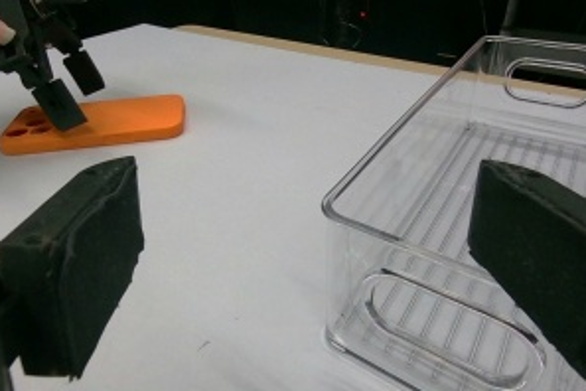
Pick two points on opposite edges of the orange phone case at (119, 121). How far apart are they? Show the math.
True size ≈ 15.1 cm
Endpoints: (3, 133), (184, 115)
Size in pixels = √((184 - 3)² + (133 - 115)²) = 182 px
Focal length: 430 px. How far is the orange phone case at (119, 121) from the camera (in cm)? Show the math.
Distance = focal length · true size / size in pixels = 430 · 15.1 / 182 = 35.7 cm
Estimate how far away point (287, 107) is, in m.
0.41
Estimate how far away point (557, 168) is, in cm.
29.5
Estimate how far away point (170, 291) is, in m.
0.22
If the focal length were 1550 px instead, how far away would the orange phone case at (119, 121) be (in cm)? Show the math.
Distance = focal length · true size / size in pixels = 1550 · 15.1 / 182 = 128.6 cm
